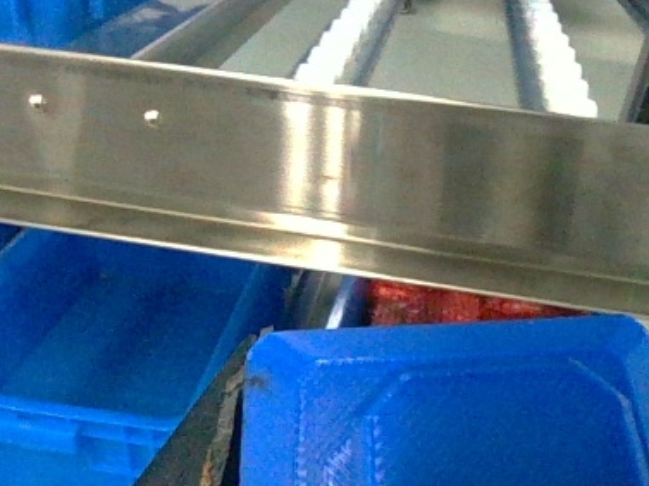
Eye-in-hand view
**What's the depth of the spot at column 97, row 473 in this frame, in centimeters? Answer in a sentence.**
Measured from the camera, the spot at column 97, row 473 is 70.7 centimeters away.

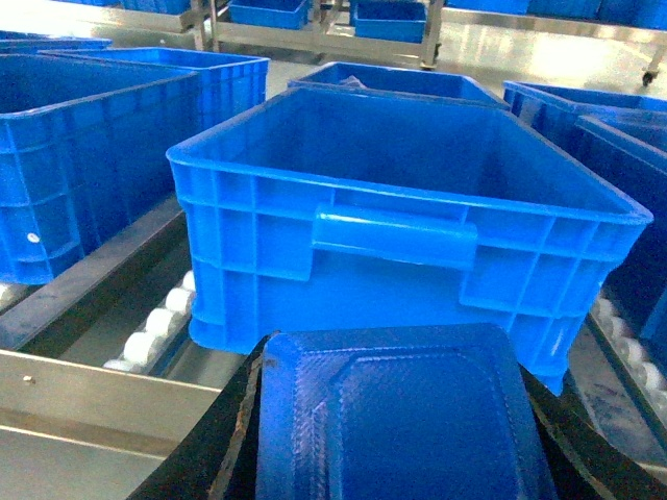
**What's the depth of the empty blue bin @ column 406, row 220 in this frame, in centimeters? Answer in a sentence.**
Measured from the camera, the empty blue bin @ column 406, row 220 is 26.0 centimeters away.

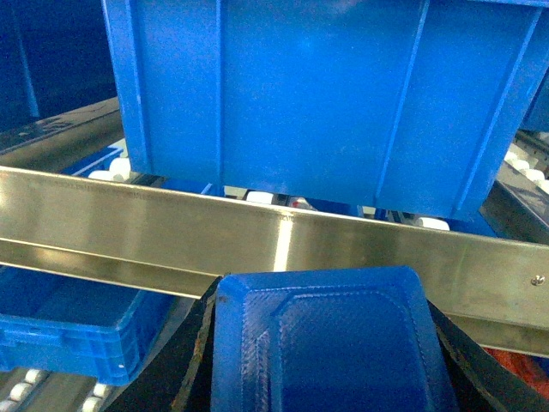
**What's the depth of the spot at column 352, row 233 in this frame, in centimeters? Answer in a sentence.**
Measured from the camera, the spot at column 352, row 233 is 28.1 centimeters away.

